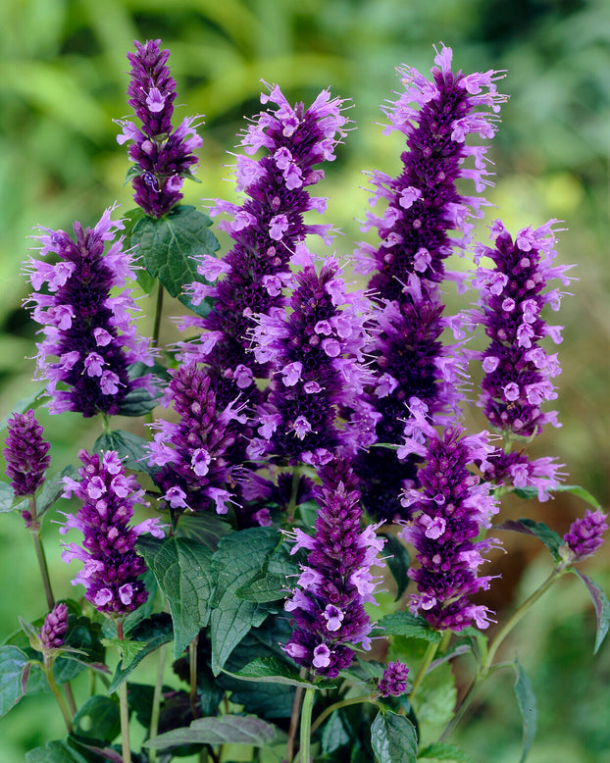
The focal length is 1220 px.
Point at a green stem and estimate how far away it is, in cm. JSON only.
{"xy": [496, 646], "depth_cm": 36.0}
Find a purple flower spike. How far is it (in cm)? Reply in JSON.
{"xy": [264, 232], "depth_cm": 34.8}
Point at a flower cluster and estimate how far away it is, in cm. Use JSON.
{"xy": [419, 258], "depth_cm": 35.7}
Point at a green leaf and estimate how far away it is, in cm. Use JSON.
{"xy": [231, 579], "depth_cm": 32.6}
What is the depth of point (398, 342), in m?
0.36
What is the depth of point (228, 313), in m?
0.36
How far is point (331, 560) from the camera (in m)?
0.32
